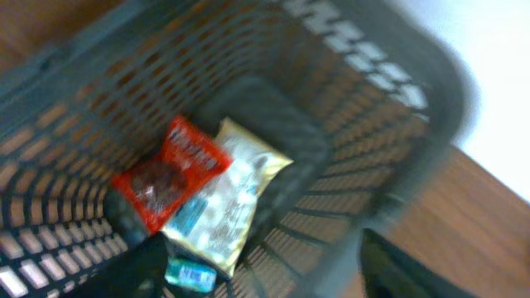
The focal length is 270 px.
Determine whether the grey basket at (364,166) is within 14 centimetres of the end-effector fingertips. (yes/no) no
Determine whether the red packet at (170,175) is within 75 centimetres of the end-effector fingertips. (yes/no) yes
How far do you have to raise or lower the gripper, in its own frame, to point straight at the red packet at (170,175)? 14.5 centimetres down
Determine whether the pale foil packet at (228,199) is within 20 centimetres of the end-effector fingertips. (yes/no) no
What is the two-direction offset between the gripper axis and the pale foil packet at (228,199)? 5.8 centimetres left, 18.1 centimetres down
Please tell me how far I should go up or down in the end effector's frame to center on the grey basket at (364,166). 10.1 centimetres down
